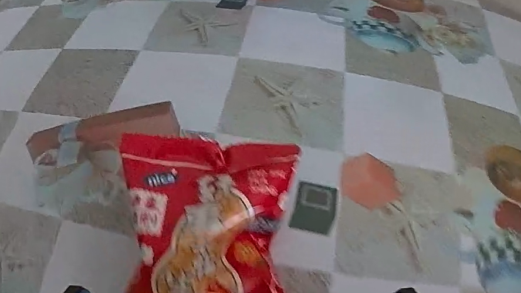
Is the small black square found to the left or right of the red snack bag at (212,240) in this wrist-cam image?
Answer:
right
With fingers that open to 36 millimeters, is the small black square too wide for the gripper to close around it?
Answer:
no
